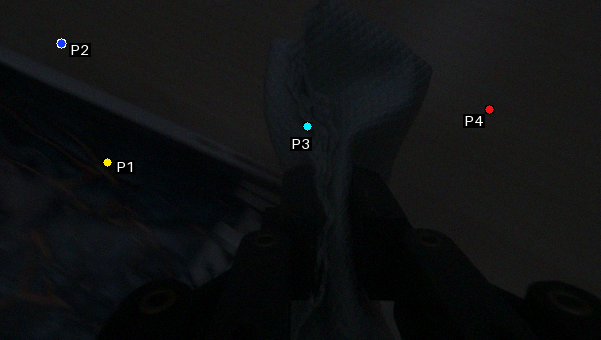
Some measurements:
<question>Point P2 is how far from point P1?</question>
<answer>176 mm</answer>
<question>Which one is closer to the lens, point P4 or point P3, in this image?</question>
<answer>Point P3</answer>
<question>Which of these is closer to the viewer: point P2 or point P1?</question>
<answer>Point P1</answer>
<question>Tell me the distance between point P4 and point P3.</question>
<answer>173 mm</answer>
